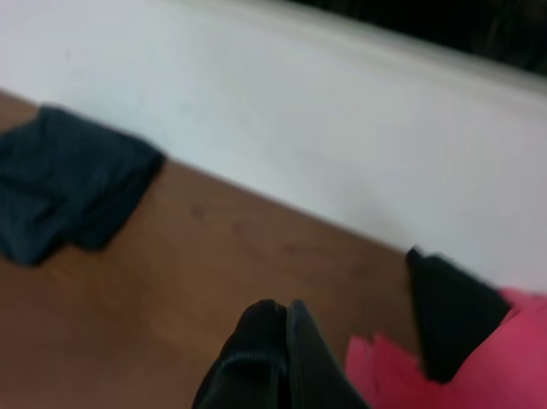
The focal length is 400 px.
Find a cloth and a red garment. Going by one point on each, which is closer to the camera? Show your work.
Cloth: pixel (47, 188), depth ≈ 71.4 cm
Red garment: pixel (527, 367), depth ≈ 61.2 cm
Depths: 61.2 < 71.4
Answer: red garment
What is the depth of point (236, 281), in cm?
69.0
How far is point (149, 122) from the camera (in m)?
0.839
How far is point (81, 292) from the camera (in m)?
0.635
